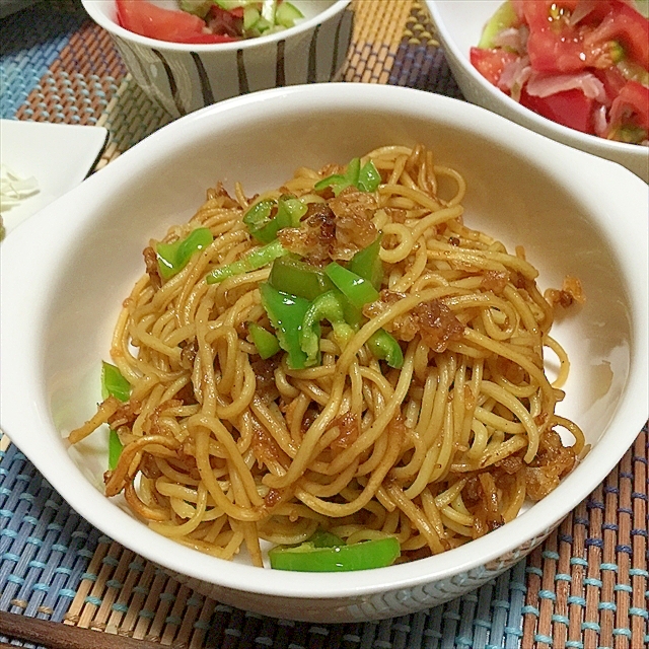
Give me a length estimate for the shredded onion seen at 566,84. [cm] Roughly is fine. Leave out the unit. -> 3
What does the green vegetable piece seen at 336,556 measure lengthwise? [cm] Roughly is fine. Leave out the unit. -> 4
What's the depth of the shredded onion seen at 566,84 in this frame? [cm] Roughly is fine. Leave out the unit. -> 39
